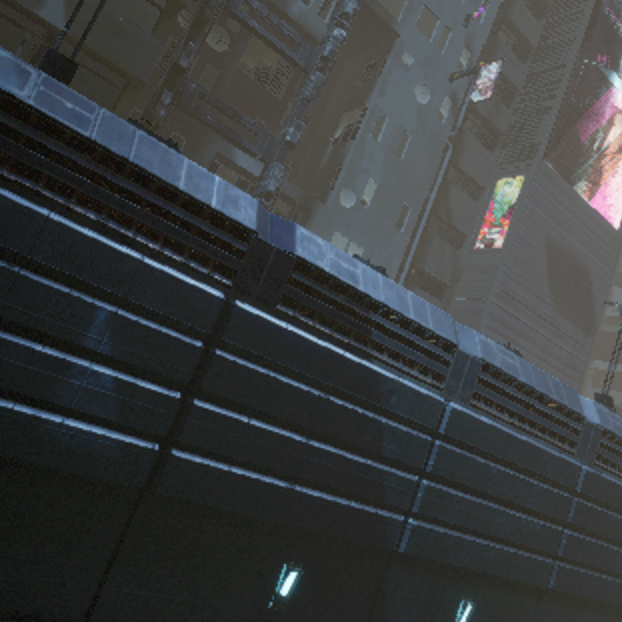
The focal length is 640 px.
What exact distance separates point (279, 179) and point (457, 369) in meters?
11.6

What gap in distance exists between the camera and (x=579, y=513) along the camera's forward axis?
17.7 metres

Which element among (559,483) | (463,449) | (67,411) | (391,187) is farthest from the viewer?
(391,187)

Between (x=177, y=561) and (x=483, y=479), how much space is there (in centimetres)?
758

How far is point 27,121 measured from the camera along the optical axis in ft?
35.4

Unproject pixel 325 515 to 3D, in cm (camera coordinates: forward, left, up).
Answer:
(1322, -38, -418)

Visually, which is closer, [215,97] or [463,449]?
[463,449]

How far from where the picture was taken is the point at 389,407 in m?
13.9

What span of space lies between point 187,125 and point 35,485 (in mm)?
16726

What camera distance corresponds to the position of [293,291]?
43.0 ft

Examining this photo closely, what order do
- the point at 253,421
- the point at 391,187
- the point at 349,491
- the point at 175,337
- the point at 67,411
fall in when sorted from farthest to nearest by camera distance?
the point at 391,187, the point at 349,491, the point at 253,421, the point at 175,337, the point at 67,411

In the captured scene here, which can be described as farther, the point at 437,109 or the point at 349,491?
the point at 437,109

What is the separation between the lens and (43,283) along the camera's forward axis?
1043cm

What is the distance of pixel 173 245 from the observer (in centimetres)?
1208

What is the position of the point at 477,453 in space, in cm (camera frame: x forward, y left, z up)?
(1571, -426, -360)

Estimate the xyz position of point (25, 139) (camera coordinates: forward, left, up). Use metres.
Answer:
(10.79, 4.32, 2.68)

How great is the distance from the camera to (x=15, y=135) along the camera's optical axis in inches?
424

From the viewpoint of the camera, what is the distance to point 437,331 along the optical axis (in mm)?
15274

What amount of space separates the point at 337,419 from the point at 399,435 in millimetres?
1738

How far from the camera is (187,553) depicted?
12020mm

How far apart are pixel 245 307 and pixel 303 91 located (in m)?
15.2

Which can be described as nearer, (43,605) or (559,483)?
(43,605)

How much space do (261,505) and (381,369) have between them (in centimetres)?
372
